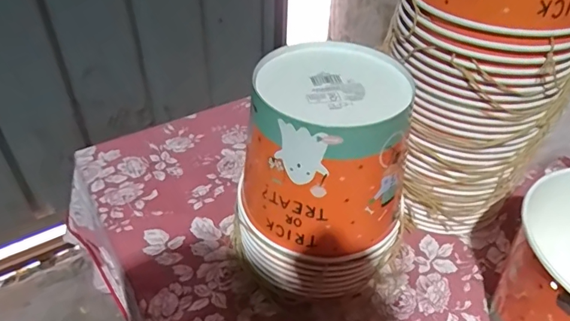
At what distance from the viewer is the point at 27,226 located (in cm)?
143.5

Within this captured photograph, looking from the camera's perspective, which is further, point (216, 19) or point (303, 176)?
point (216, 19)

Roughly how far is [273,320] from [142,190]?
233 mm

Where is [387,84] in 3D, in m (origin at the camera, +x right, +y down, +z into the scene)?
(0.082, -0.061, 0.362)

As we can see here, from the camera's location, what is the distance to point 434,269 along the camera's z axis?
47.1cm

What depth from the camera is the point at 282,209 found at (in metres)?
0.379

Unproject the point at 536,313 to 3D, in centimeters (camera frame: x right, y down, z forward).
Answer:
(19.5, 11.9, 34.9)

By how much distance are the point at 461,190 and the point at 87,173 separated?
1.461ft

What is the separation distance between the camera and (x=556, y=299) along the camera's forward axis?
32.3 cm

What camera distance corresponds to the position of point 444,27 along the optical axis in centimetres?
37.4

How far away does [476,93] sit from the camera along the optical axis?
38.6 cm

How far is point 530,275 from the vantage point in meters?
0.348

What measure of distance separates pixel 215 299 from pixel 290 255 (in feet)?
0.308

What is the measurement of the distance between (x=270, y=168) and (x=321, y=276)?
0.386 ft

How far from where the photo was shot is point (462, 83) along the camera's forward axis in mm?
385

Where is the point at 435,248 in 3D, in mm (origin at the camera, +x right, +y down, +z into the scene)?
(164, 96, 490)

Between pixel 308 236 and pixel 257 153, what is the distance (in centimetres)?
8.4

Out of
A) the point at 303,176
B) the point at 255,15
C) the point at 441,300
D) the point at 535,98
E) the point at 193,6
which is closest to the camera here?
the point at 303,176

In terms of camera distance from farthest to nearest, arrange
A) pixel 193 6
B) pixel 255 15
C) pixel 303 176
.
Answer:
pixel 255 15, pixel 193 6, pixel 303 176

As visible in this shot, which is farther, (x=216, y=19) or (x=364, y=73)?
(x=216, y=19)

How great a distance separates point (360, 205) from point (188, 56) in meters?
0.981

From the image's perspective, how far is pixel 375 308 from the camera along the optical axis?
43.7 centimetres
